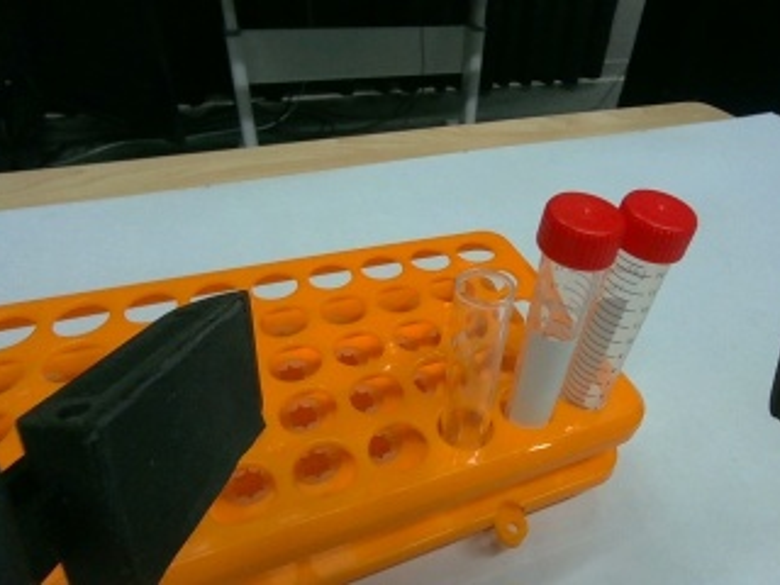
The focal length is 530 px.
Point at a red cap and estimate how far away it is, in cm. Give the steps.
Position in the image: (581, 223)
Edge pixels: (542, 218), (620, 245)
Size in the image = sqrt((620 - 542)**2 + (245 - 218)**2) = 83 px
True size ~ 2.0 cm
Distance = focal length * true size / size in the image = 530 * 2.0 / 83 = 12.8 cm
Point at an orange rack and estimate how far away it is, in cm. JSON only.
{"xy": [352, 493], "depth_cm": 14.9}
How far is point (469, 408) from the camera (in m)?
0.155
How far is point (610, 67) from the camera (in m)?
2.612
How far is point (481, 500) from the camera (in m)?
0.176
